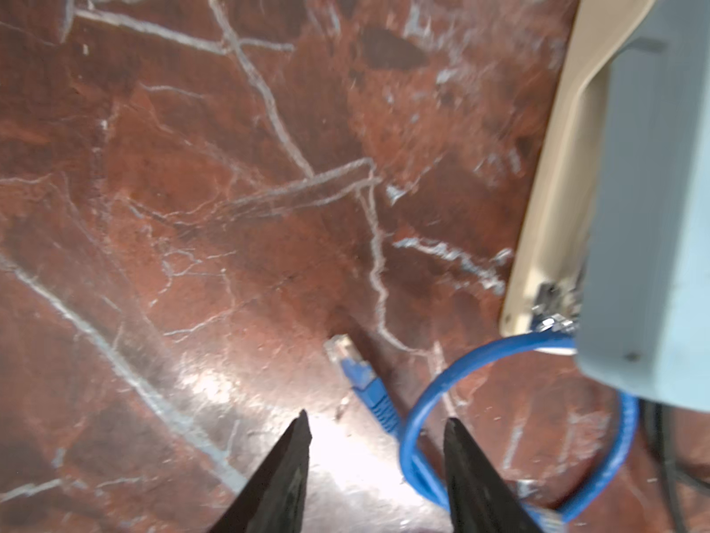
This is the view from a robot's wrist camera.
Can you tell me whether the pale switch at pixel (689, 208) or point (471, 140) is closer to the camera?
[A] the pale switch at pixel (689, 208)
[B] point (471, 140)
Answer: A
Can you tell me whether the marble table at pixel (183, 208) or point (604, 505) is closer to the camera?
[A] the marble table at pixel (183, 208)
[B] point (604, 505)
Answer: A
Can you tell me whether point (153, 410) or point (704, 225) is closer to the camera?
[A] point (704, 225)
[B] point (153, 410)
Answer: A
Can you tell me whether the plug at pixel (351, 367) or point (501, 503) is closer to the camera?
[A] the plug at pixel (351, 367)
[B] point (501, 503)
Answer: B
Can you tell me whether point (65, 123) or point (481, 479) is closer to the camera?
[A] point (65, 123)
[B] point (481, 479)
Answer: B
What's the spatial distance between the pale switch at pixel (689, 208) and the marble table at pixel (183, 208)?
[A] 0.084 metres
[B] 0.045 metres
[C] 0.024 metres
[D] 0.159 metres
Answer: D
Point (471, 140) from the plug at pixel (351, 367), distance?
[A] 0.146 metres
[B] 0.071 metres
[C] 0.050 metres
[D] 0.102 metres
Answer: D
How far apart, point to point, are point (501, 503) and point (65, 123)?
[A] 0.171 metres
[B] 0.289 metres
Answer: A
